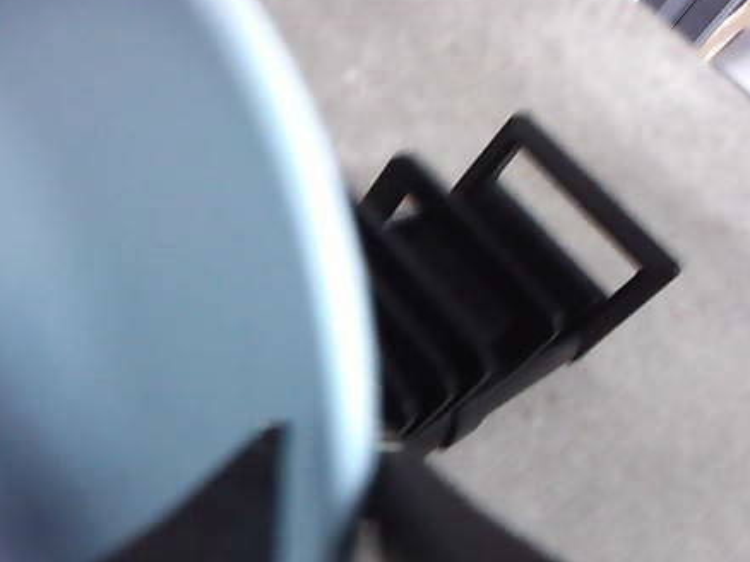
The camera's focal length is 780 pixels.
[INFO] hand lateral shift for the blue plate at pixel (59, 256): 7 centimetres left
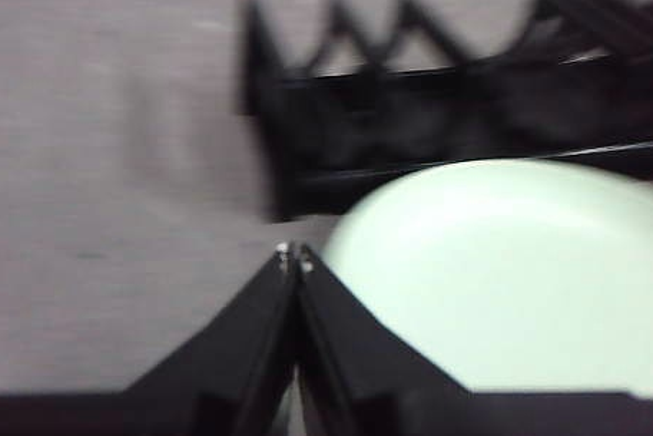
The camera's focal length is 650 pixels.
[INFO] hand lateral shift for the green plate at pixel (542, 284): 12 centimetres right
